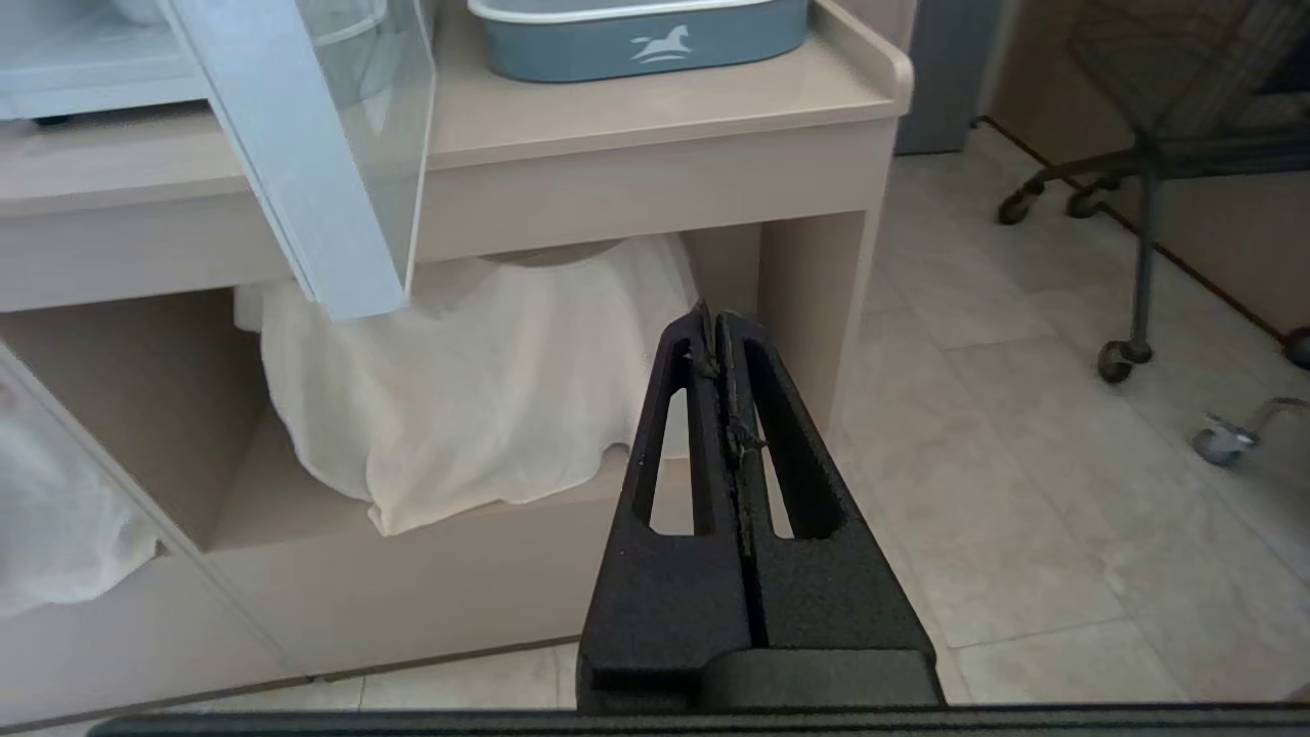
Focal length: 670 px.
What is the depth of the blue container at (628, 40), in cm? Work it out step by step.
True size ≈ 30.4 cm
Edge pixels: (487, 40), (802, 40)
Apparent size = 802 − 487 = 315 px
Distance from the camera = focal length × true size ÷ apparent size = 670 × 30.4 ÷ 315 = 64.7 cm
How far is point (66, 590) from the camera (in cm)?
82.5
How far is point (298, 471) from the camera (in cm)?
91.9
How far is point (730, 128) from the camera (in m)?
0.55
